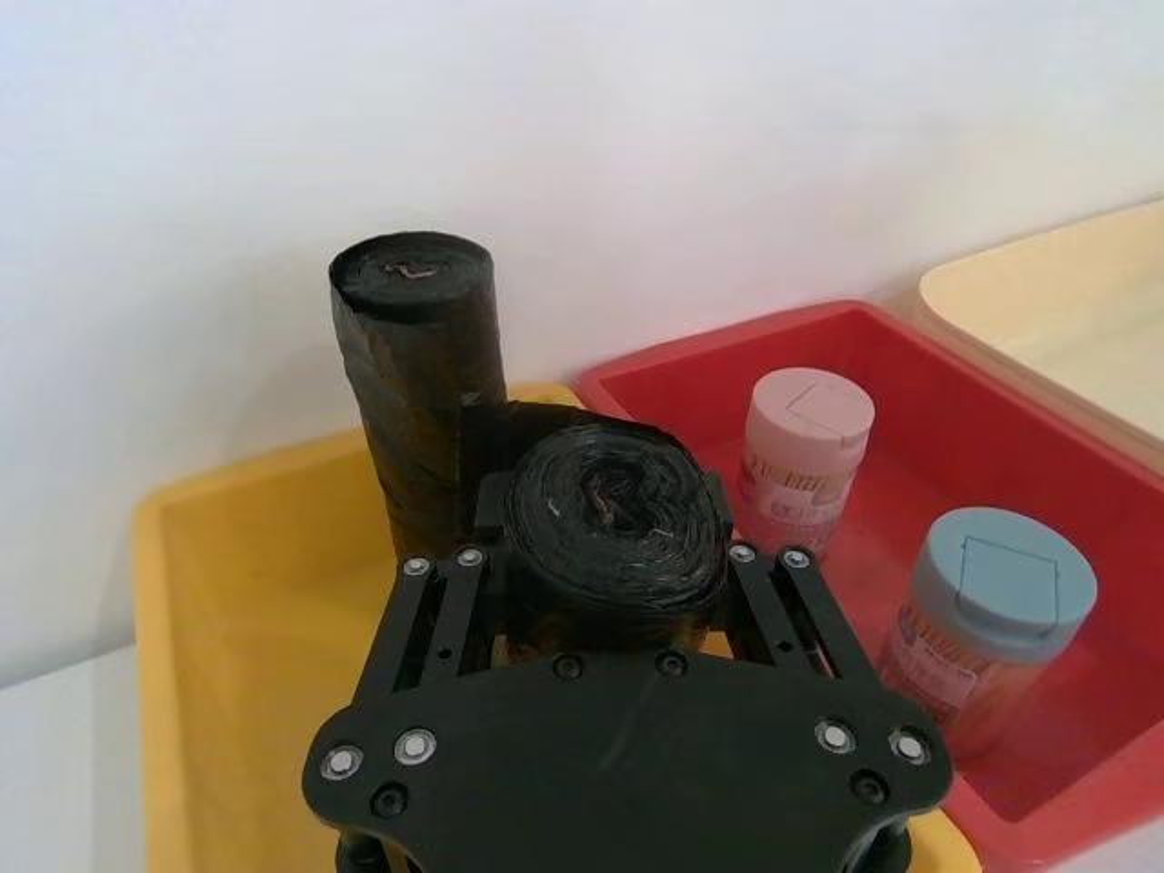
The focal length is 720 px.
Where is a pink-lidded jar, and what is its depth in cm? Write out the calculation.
Location: (810, 417)
Edge pixels: (745, 449), (855, 474)
Apparent span = sqrt((855 - 745)^2 + (474 - 449)^2) = 113 px
True span: about 4.7 cm
Distance = focal length * true span / apparent span = 720 * 4.7 / 113 = 29.9 cm
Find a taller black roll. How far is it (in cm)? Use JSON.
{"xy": [413, 308], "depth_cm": 19.2}
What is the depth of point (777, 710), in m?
0.11
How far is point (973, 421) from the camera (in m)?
0.35
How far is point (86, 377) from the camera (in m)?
0.23
